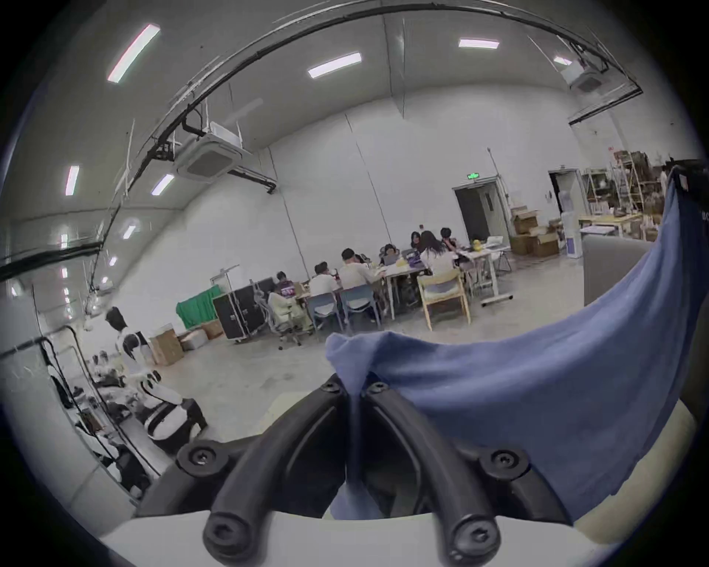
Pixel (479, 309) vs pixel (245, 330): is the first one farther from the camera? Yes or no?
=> no
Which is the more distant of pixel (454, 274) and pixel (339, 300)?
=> pixel (339, 300)
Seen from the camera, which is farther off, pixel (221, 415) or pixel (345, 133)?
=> pixel (345, 133)
